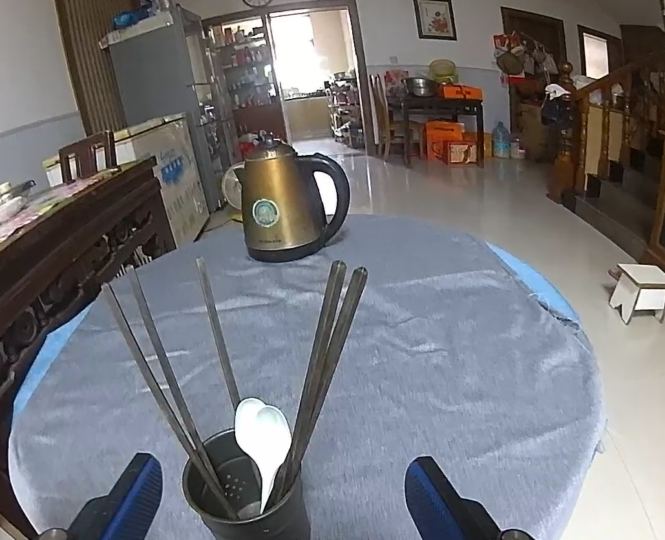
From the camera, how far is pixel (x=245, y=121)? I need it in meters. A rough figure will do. 4.5
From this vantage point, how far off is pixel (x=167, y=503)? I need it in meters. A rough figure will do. 0.3
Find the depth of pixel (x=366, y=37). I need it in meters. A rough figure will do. 4.1
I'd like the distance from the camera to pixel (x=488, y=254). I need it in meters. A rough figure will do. 0.7
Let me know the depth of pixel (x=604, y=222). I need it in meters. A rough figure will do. 2.3
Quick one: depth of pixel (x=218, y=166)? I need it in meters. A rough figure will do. 3.2
